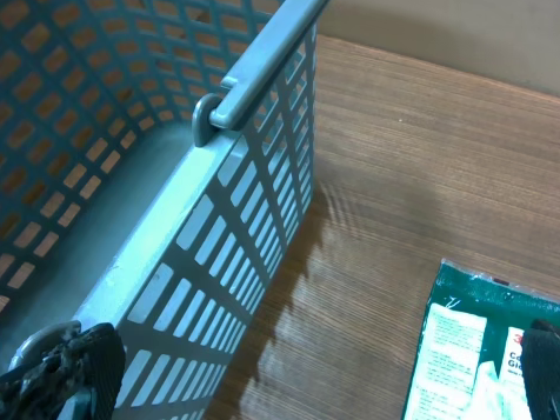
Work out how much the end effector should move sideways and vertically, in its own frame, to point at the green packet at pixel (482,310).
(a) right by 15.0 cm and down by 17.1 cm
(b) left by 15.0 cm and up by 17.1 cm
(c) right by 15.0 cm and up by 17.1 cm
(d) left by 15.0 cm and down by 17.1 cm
a
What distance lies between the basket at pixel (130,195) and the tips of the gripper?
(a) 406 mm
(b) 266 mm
a
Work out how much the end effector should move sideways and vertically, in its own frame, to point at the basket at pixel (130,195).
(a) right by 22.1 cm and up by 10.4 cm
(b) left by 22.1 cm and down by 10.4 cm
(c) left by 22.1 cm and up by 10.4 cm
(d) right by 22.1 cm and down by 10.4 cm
b
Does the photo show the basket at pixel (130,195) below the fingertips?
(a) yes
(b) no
b
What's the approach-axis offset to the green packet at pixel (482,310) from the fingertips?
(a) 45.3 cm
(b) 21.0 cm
b
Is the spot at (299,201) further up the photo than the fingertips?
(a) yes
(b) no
a
